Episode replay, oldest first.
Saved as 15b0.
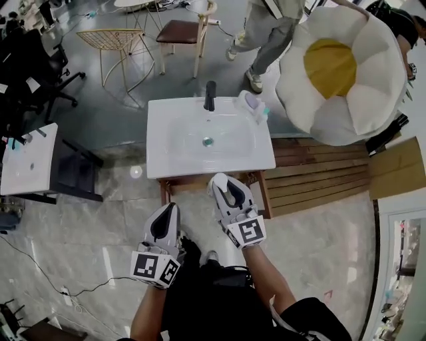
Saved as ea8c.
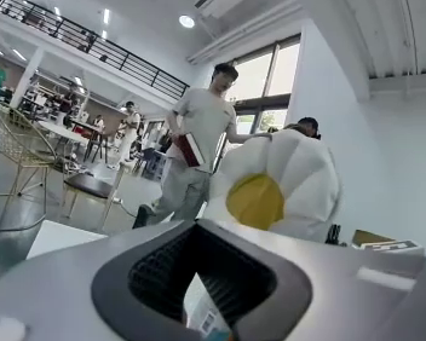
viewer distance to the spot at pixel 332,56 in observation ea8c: 8.0 ft
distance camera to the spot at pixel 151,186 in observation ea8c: 12.8 ft
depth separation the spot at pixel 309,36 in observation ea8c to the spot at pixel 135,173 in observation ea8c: 5.8 ft
